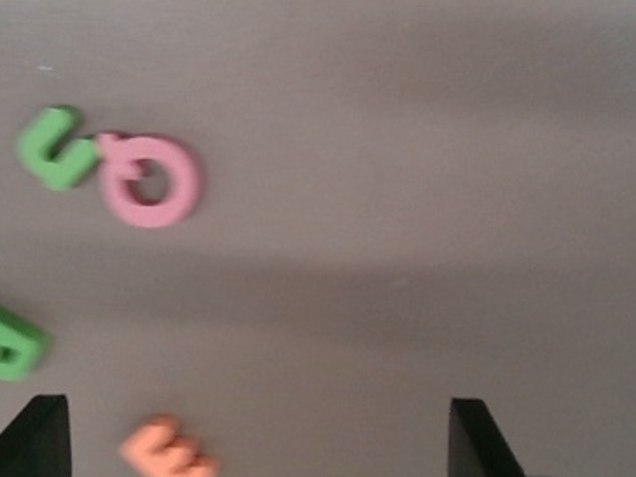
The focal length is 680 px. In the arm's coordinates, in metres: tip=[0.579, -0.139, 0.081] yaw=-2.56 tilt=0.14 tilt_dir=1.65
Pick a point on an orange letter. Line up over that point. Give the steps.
Orange letter: at (166, 456)
Going straight down, the gripper lands at: (289, 300)
Offset right in the picture ~ -0.049 m
Offset up in the picture ~ -0.064 m
Picture right, in the arm's axes = (cos(yaw), sin(yaw)) = (cos(-2.56), sin(-2.56)) = (-0.836, -0.549)
Picture up, in the arm's axes = (-sin(yaw), cos(yaw)) = (0.549, -0.836)
Move = offset right * picture right + offset up * picture up = -0.049 * (-0.836, -0.549) + (-0.064) * (0.549, -0.836) = (0.006, 0.080) m
Target = tip + move = (0.579, -0.139) + (0.006, 0.080) = (0.585, -0.059) m
Length of the move = sqrt(0.006**2 + 0.080**2) = 0.080 m
Lined up before moving (within 0.02 m)? 0.080 >= 0.02, so no
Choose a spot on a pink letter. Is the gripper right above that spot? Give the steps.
Pink letter: at (152, 180)
Going straight down, the gripper lands at: (289, 300)
Offset right in the picture ~ -0.048 m
Offset up in the picture ~ 0.046 m
Picture right, in the arm's axes = (cos(yaw), sin(yaw)) = (cos(-2.56), sin(-2.56)) = (-0.836, -0.549)
Picture up, in the arm's axes = (-sin(yaw), cos(yaw)) = (0.549, -0.836)
Move = offset right * picture right + offset up * picture up = -0.048 * (-0.836, -0.549) + 0.046 * (0.549, -0.836) = (0.065, -0.012) m
Target = tip + move = (0.579, -0.139) + (0.065, -0.012) = (0.644, -0.151) m
Length of the move = sqrt(0.065**2 + (-0.012)**2) = 0.066 m
Lined up (within 0.02 m)? 0.066 >= 0.02, so no
